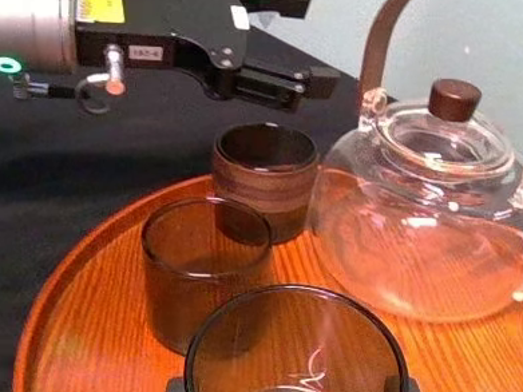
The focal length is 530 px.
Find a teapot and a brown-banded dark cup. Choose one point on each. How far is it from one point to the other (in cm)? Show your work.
Teapot: at (432, 218), depth ≈ 27.5 cm
Brown-banded dark cup: at (284, 175), depth ≈ 32.0 cm
Gap in the image plane ≈ 8.1 cm
Depth gap = 32.0 − 27.5 = 4.5 cm
Straight-line distance = √(gap in the image plane² + depth gap²) = √(8.1² + 4.5²) = 9.3 cm
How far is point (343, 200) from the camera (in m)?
0.30
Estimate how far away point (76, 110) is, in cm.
51.7
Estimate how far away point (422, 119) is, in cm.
29.3
